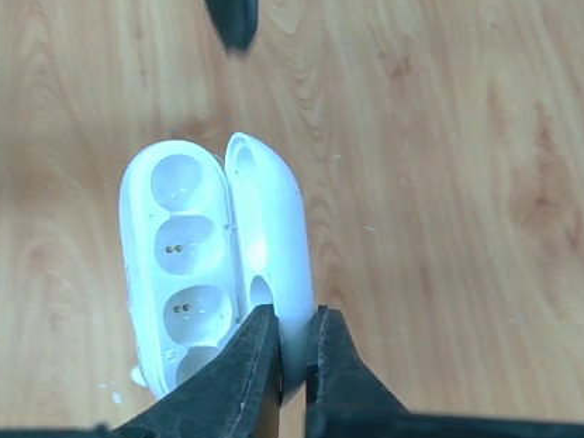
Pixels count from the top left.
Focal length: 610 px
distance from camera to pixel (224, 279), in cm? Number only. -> 14.4
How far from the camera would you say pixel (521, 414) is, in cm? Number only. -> 41.4
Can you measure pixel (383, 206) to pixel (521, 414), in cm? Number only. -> 18.2
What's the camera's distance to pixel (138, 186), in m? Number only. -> 0.139
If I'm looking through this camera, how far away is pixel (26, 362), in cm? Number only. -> 42.1
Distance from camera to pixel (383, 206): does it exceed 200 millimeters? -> Yes
